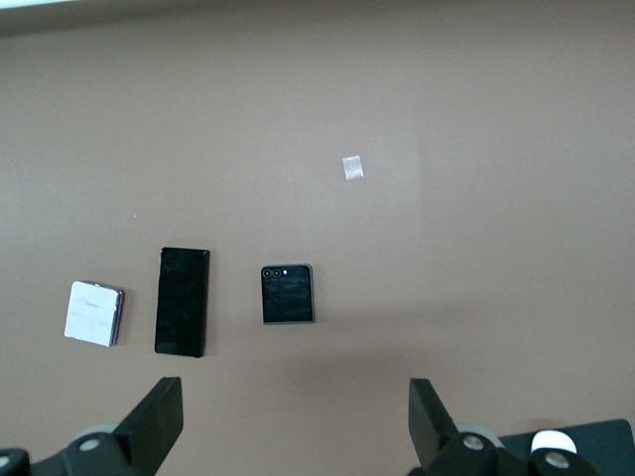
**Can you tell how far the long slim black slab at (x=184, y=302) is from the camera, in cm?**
Roughly 55.7 centimetres

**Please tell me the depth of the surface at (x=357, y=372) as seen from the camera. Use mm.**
Roughly 545 millimetres

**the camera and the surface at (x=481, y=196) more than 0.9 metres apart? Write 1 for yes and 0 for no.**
0

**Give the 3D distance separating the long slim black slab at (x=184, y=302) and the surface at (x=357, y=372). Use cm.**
Roughly 26.9 centimetres

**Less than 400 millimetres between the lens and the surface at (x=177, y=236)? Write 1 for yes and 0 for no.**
0

